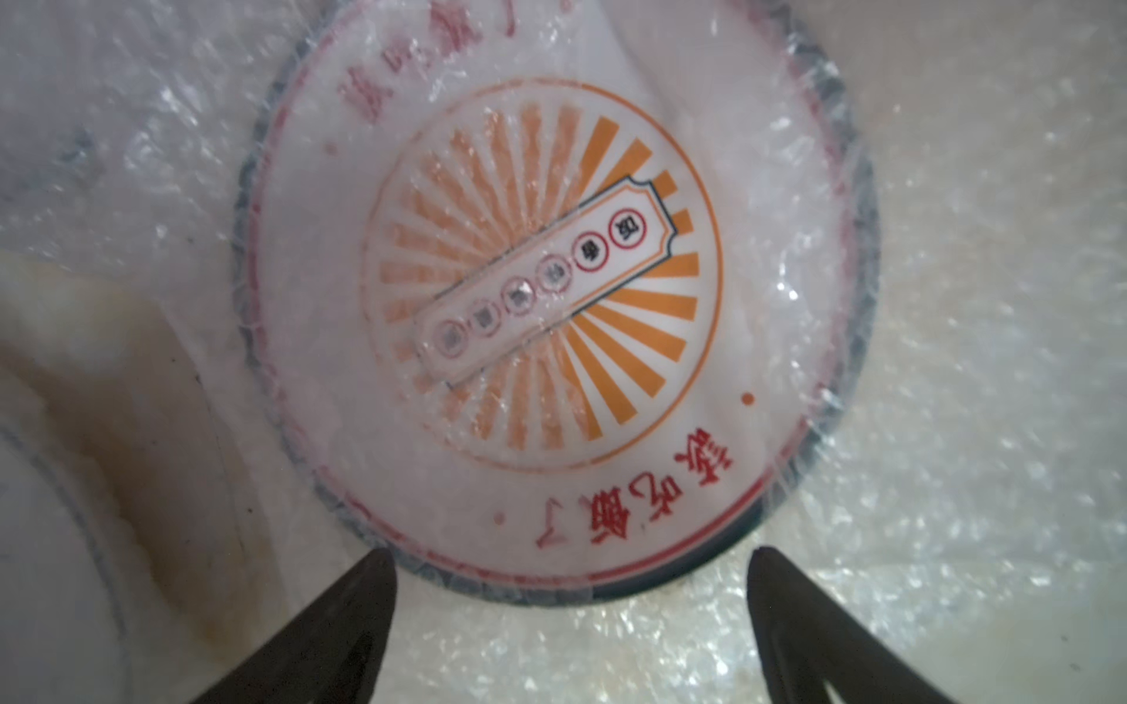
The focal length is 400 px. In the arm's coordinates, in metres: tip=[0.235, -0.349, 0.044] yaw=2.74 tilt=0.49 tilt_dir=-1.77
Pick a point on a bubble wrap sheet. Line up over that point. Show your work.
Bubble wrap sheet: at (952, 517)
Going straight down, the gripper lands at: (579, 519)
Error right in the picture ≈ 0.107 m
Error up in the picture ≈ 0.005 m
Picture right, in the arm's axes = (cos(yaw), sin(yaw)) = (cos(2.74), sin(2.74)) = (-0.920, 0.391)
Picture up, in the arm's axes = (-sin(yaw), cos(yaw)) = (-0.391, -0.920)
Move = error right · picture right + error up · picture up = 0.107 · (-0.920, 0.391) + 0.005 · (-0.391, -0.920) = (-0.100, 0.037) m
Goal = tip + move = (0.235, -0.349) + (-0.100, 0.037) = (0.135, -0.312) m
Distance to move = √((-0.100)² + 0.037²) = 0.107 m
Already lined up (within 0.02 m)? 0.107 ≥ 0.02, so no
